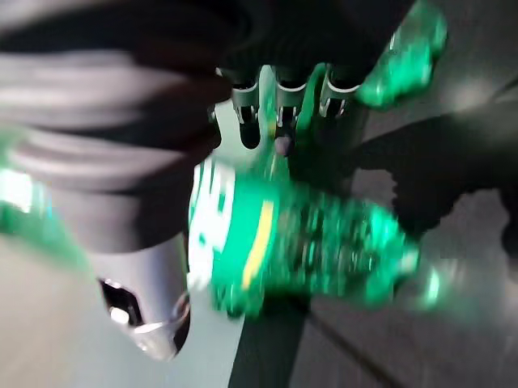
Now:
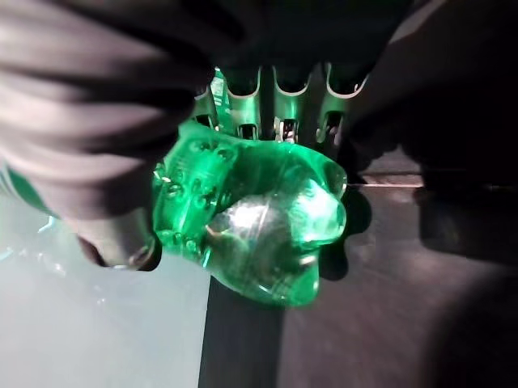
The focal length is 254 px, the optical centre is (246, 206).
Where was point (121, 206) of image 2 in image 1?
on the gripper
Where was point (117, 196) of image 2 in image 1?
on the gripper
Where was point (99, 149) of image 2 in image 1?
on the gripper
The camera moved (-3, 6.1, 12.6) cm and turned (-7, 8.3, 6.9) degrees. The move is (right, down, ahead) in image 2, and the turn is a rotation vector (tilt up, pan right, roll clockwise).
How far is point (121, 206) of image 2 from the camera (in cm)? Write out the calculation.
In image 1: it moves with the camera, so can't triangulate
Estimated depth ≈ 6.9 cm
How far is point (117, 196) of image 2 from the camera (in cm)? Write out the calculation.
In image 1: it moves with the camera, so can't triangulate
Estimated depth ≈ 6.5 cm
